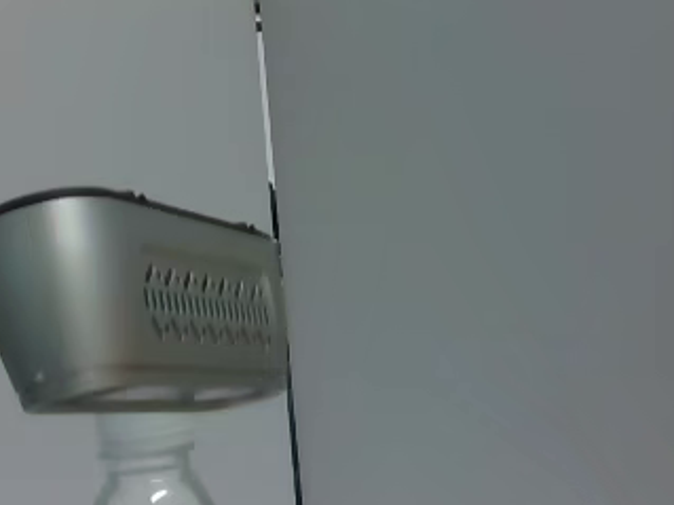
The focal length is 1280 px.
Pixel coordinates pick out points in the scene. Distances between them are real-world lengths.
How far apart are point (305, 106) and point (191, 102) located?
3.20 inches

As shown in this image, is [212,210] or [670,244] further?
[212,210]

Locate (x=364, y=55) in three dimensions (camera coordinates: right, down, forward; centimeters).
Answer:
(1.8, -12.6, 81.3)

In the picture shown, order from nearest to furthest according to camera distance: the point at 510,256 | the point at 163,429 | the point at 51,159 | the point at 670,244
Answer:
the point at 163,429 → the point at 670,244 → the point at 510,256 → the point at 51,159

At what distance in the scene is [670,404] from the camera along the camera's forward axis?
24.91 inches

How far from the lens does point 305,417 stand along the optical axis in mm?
904

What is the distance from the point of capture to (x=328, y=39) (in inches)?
33.27

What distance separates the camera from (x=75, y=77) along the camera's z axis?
844 millimetres

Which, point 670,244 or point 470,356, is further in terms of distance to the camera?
point 470,356

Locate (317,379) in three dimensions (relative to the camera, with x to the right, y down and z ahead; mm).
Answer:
(-13, 88, 888)

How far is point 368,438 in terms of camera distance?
0.843 meters

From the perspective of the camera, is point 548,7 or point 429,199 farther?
point 429,199

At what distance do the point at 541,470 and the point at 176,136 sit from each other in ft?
1.129

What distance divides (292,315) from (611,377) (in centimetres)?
30.2

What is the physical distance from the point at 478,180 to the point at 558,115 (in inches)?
2.92

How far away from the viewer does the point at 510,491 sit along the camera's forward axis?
2.405 ft

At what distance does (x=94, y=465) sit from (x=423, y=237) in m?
0.267

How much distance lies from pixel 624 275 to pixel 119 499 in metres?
0.316

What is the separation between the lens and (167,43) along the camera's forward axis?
878 mm

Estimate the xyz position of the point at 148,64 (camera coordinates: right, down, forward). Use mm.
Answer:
(-129, -129, 871)

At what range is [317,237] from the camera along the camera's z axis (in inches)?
34.39

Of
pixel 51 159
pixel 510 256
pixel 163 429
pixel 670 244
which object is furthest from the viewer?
pixel 51 159

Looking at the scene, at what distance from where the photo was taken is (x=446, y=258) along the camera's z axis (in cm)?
76.2
